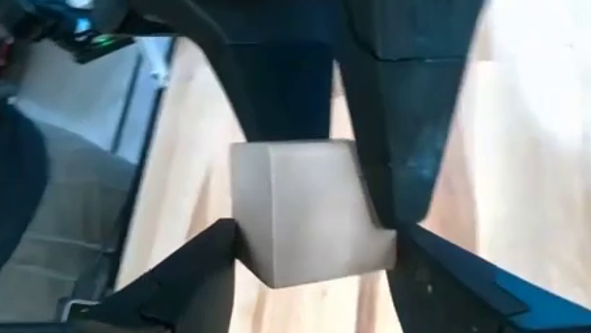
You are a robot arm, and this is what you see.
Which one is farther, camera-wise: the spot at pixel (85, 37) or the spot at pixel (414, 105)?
The spot at pixel (85, 37)

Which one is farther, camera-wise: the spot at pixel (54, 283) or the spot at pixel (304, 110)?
The spot at pixel (54, 283)

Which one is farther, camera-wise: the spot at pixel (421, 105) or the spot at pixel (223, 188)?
The spot at pixel (223, 188)

